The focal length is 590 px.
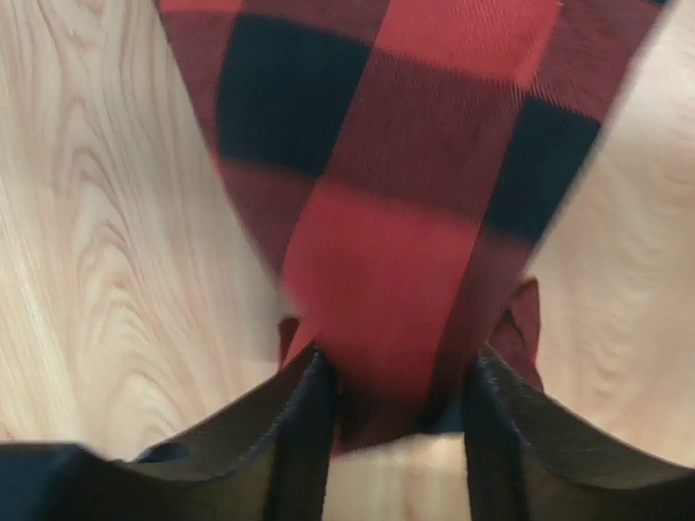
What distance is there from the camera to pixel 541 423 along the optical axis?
86 millimetres

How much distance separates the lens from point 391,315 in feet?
0.46

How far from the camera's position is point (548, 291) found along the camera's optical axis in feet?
0.76

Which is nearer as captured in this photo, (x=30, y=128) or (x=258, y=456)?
(x=258, y=456)

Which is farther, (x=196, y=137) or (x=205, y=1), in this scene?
(x=196, y=137)

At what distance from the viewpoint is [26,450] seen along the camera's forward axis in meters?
0.04

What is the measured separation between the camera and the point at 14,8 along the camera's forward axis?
209 mm

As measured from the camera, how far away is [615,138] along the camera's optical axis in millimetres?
203

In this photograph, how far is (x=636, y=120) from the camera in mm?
200

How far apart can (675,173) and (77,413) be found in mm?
282

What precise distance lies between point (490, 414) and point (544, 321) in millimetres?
153

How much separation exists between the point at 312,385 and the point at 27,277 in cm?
19.6

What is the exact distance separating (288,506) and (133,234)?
0.18 m

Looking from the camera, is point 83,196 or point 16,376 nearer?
point 83,196

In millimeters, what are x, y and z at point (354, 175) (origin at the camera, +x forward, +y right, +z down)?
(162, 2, -23)

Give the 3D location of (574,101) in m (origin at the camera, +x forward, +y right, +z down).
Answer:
(0.177, 0.071, -0.050)

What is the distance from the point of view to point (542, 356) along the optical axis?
0.806ft

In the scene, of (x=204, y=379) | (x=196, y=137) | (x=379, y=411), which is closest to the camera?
(x=379, y=411)

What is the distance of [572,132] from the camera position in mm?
179

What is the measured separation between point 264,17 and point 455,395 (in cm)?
12.2

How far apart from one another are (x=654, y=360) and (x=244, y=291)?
0.18m

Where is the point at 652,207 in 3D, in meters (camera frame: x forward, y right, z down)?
(0.213, 0.116, -0.020)

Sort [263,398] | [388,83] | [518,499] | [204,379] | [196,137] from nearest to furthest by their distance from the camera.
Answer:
[518,499]
[263,398]
[388,83]
[196,137]
[204,379]
